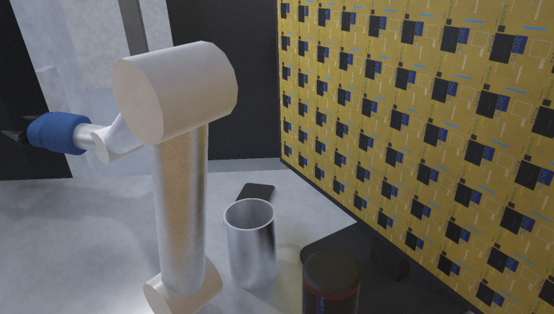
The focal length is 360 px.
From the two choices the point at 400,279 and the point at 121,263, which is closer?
the point at 400,279

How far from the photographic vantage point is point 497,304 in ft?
1.241

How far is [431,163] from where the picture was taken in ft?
1.319

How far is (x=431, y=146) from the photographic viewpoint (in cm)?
39.6

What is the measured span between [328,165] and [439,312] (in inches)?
10.08

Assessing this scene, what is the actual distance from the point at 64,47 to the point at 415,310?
2.045 m

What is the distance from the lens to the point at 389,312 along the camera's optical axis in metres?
0.485

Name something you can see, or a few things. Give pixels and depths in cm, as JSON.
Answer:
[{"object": "mug", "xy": [251, 244], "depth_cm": 49.6}]

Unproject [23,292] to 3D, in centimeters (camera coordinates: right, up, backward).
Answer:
(-38.5, -20.6, -54.7)

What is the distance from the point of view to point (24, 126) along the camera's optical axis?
3.969 ft

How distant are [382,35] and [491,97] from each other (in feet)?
0.469

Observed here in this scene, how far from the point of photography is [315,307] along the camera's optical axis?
0.401 metres

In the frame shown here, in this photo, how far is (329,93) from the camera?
52.7 cm

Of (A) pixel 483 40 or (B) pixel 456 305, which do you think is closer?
(A) pixel 483 40

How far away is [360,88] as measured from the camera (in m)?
0.469

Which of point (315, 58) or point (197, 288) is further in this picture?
point (315, 58)

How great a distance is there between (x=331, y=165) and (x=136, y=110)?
0.375 meters

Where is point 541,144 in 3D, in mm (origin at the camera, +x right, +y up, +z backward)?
(219, 10, -299)
